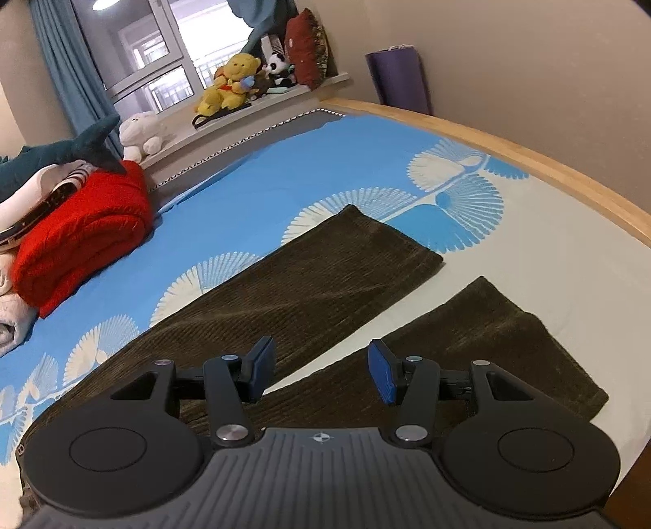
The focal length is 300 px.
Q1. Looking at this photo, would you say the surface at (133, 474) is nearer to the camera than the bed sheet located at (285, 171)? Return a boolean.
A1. True

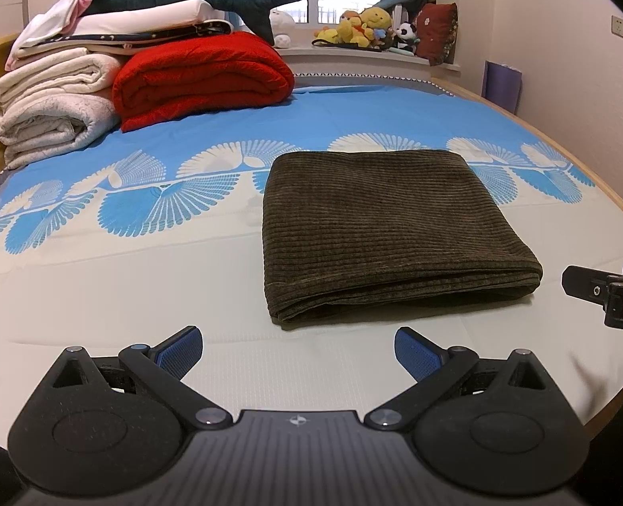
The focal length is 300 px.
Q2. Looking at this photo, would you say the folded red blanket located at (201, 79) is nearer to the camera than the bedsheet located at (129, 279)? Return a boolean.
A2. False

